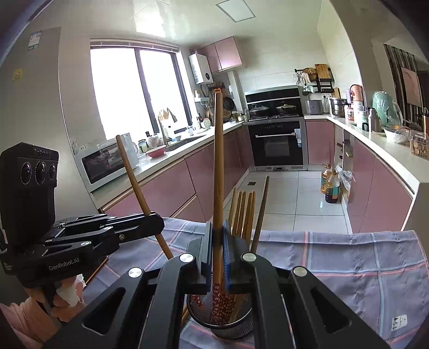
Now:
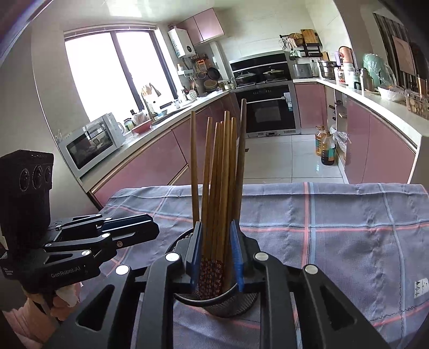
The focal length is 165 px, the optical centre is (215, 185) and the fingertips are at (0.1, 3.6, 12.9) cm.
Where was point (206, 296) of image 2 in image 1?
[215, 322]
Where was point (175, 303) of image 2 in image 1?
[186, 324]
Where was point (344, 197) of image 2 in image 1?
[338, 247]
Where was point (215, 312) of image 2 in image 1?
[221, 335]
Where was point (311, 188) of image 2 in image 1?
[311, 237]
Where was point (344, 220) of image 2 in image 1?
[335, 266]
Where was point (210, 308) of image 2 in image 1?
[217, 332]
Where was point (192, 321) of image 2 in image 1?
[200, 341]
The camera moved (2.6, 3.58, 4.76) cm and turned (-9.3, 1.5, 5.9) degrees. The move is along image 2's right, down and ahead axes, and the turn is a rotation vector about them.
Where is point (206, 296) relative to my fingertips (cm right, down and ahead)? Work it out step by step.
In image 1: (215, 322)
Lens distortion: too large to triangulate
Depth by eye ≈ 15.2 cm
Right of the camera ≈ -1.1 cm
Down from the camera ≈ 12.2 cm
From the fingertips = (right, down, depth) − fingertips = (-1.1, 12.2, 15.2) − (0.1, 3.6, 12.9) = (-1.2, 8.6, 2.3) cm
Between the fingers? no
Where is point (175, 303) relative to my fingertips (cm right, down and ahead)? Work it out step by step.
In image 1: (186, 324)
Lens distortion: too large to triangulate
Depth by eye ≈ 19.3 cm
Right of the camera ≈ -5.9 cm
Down from the camera ≈ 17.4 cm
From the fingertips = (right, down, depth) − fingertips = (-5.9, 17.4, 19.3) − (0.1, 3.6, 12.9) = (-6.0, 13.8, 6.4) cm
Between the fingers? no
